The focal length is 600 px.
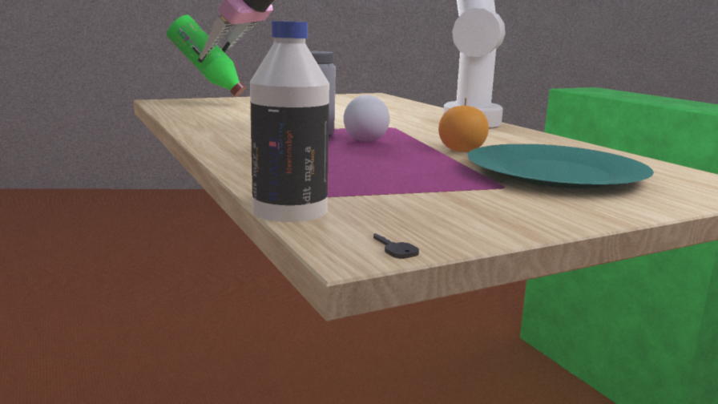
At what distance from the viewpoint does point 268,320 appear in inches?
89.92

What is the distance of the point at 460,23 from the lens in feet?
3.200

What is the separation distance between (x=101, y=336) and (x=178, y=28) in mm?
1390

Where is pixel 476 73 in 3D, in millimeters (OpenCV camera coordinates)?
(195, -213, 1000)

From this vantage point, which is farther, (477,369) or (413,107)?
(477,369)

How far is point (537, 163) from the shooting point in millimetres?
749

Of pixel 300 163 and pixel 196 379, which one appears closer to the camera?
pixel 300 163

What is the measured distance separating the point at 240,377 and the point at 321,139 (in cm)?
156.6

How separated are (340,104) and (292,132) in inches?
30.16

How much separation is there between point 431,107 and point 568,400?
3.676ft

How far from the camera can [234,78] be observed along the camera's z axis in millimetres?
1172

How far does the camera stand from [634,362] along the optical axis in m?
1.762

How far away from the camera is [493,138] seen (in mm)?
934

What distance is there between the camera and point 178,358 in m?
2.010

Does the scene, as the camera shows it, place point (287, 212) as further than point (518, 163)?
No

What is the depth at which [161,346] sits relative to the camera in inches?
81.86

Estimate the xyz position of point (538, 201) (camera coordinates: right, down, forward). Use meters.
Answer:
(0.181, 0.000, 0.605)
